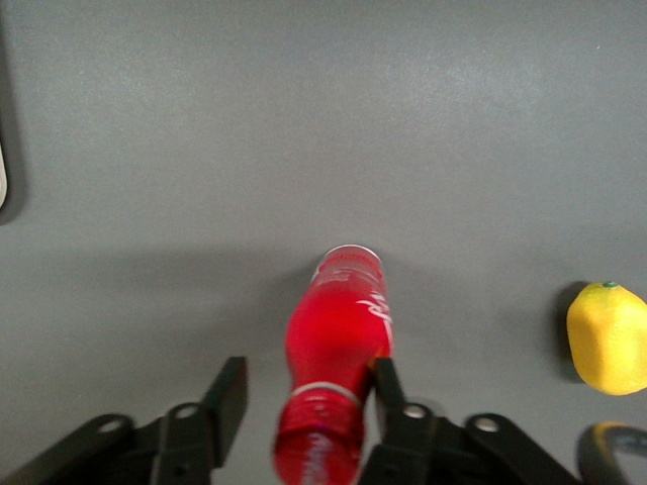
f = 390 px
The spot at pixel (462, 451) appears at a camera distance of 9.6 centimetres.
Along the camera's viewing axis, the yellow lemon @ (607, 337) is 26.4 centimetres out.
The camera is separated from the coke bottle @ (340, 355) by 14.3 centimetres.
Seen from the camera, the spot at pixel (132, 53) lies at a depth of 27.3 centimetres.
